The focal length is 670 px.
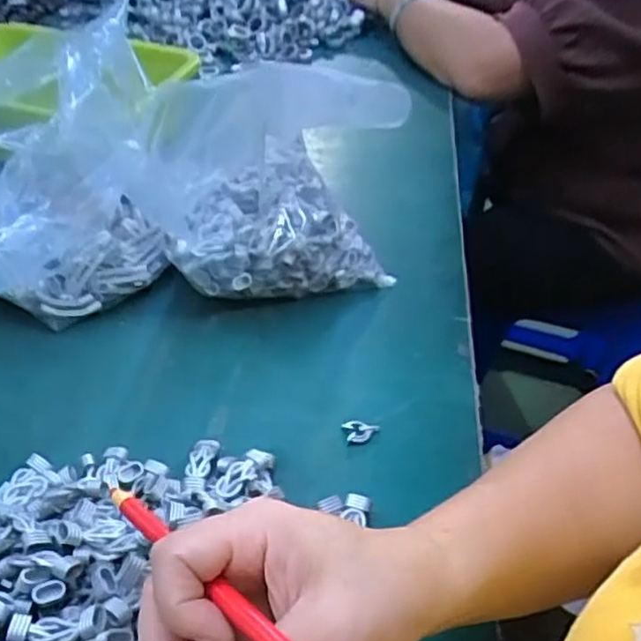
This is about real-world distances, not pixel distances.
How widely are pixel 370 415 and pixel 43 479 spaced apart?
0.214m

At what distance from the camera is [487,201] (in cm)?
110.5

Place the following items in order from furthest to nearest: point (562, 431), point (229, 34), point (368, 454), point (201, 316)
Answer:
point (229, 34) > point (201, 316) > point (368, 454) > point (562, 431)

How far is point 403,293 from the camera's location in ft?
1.827

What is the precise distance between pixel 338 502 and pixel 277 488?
0.036 metres

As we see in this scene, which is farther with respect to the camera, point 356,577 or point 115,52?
point 115,52

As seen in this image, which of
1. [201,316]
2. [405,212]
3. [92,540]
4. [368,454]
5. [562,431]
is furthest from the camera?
[405,212]

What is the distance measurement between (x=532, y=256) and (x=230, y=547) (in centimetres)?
84.5

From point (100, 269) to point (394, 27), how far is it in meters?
0.516

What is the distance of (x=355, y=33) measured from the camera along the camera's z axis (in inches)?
35.11

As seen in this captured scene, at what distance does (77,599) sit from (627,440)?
0.896ft

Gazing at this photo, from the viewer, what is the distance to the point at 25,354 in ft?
1.526

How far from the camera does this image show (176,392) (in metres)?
0.460

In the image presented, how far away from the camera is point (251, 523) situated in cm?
22.7

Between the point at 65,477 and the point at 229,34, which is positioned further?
the point at 229,34

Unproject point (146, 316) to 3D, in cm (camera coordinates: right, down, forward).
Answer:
(-13.6, -0.2, 51.4)

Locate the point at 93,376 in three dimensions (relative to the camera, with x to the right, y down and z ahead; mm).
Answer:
(-163, 41, 460)

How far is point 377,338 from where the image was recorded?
511 mm

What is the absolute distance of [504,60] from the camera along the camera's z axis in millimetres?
801

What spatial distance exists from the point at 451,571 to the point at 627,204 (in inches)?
30.90

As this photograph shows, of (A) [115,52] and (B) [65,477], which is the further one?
(A) [115,52]

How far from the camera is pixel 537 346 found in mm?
1490

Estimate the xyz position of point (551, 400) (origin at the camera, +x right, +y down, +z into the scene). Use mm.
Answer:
(460, 175, 1430)
